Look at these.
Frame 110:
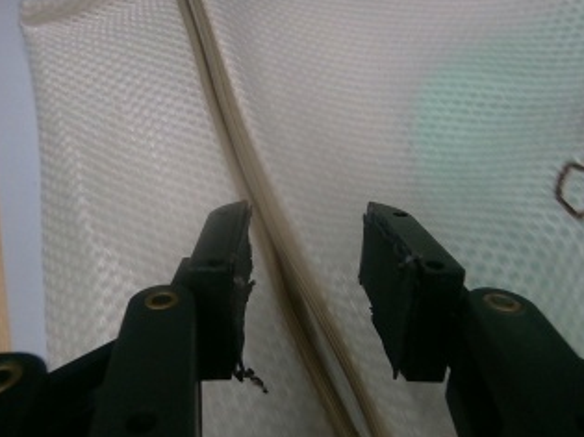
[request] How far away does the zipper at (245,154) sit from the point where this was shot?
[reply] I'd estimate 15.4 centimetres.
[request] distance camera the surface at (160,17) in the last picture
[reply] About 18.2 centimetres.
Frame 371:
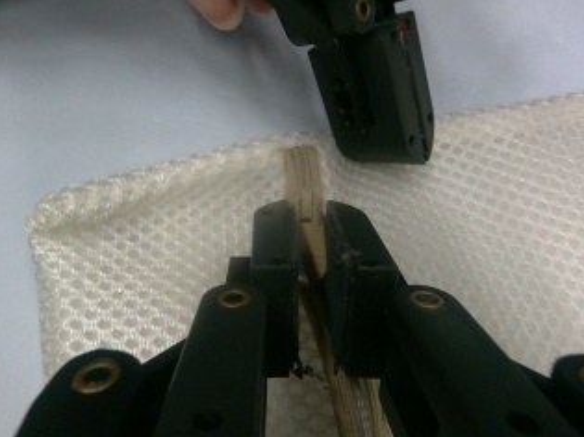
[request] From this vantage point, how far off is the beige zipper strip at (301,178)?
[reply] It's about 10.9 centimetres away.
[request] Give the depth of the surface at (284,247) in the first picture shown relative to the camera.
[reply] 13.8 centimetres or so.
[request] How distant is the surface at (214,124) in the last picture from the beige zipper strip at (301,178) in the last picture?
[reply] Just about 4.6 centimetres.
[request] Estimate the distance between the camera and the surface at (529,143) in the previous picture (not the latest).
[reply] Maybe 14.6 centimetres.
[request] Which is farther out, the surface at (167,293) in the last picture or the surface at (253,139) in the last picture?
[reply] The surface at (253,139) in the last picture.
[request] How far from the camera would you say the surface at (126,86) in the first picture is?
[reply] Its depth is about 16.6 centimetres.
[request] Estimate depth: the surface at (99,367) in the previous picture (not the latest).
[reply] Close to 6.3 centimetres.
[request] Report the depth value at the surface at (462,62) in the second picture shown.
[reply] Its depth is about 15.3 centimetres.
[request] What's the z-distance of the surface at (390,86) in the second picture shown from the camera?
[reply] 10.0 centimetres or so.
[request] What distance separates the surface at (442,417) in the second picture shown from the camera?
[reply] That's 5.2 centimetres.
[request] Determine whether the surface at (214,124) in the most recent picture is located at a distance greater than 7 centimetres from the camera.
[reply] yes
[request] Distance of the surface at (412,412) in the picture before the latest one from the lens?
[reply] Roughly 9.7 centimetres.
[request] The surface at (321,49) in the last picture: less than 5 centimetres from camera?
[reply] no
